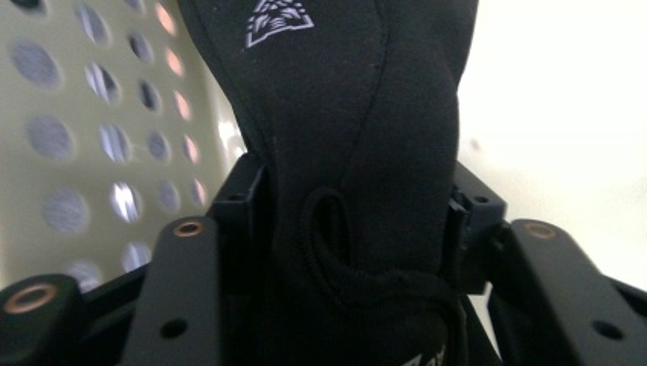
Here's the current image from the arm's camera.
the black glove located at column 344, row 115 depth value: 0.073 m
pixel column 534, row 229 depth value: 0.071 m
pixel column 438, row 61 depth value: 0.076 m
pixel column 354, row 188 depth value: 0.076 m
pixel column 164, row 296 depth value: 0.056 m
